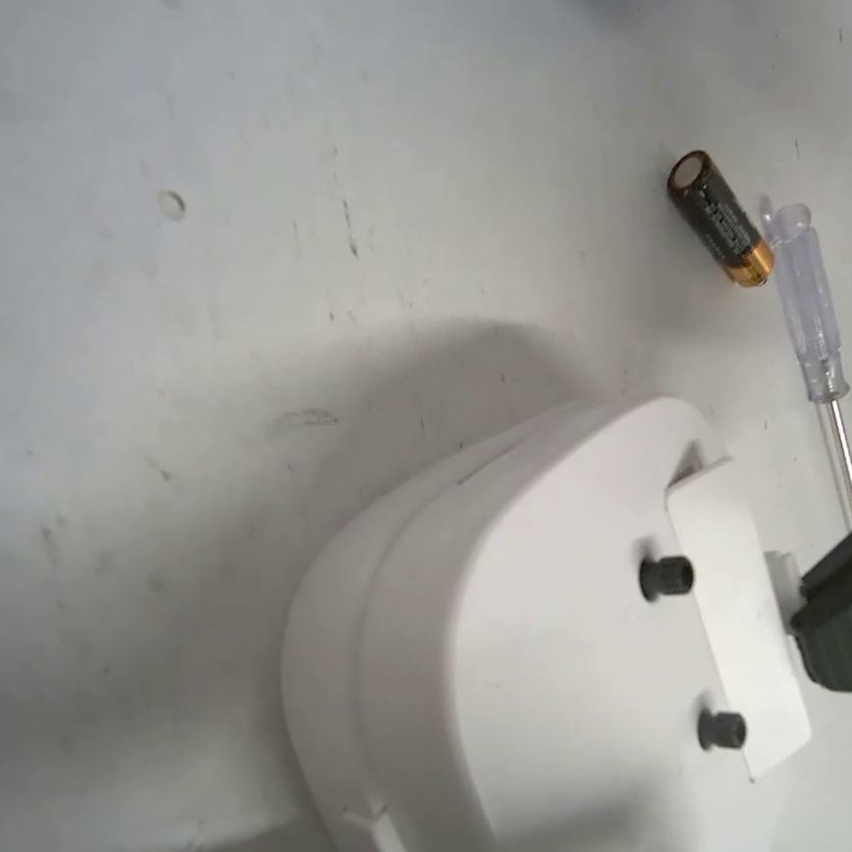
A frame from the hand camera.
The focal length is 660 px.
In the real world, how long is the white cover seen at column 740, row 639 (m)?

0.058

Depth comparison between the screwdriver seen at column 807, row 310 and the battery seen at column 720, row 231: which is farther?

screwdriver

